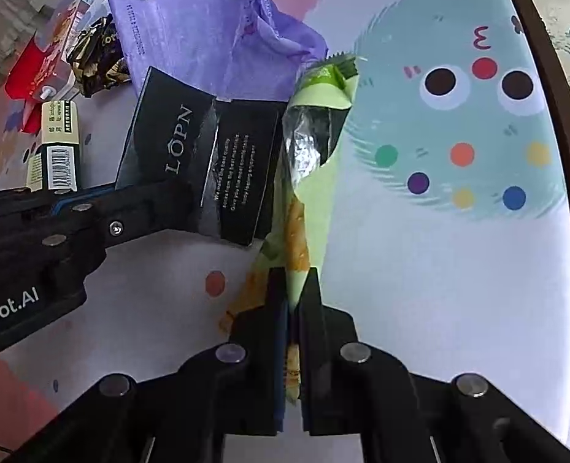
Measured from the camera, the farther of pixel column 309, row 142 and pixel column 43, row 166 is pixel column 43, row 166.
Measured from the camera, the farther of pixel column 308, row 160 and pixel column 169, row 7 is pixel column 169, row 7.
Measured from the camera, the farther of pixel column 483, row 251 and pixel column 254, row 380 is pixel column 483, row 251.
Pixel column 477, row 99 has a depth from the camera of 138 millimeters.
